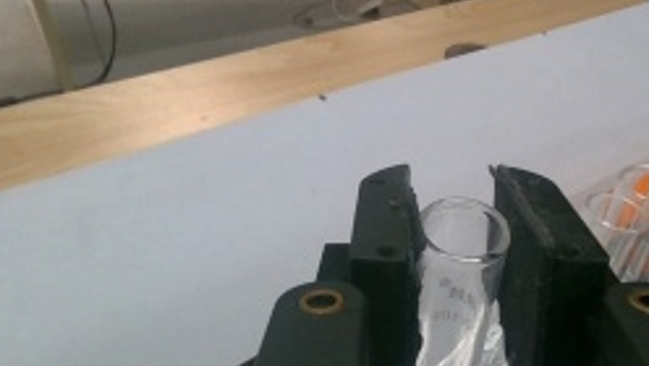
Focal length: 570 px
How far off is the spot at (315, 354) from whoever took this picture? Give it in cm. approx. 6 centimetres
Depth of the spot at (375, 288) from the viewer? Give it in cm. approx. 8 centimetres
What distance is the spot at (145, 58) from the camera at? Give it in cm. approx. 167 centimetres
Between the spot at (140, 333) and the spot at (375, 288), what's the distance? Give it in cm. approx. 17 centimetres
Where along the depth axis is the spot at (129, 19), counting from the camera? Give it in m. approx. 1.85 metres
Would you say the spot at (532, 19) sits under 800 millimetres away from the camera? yep
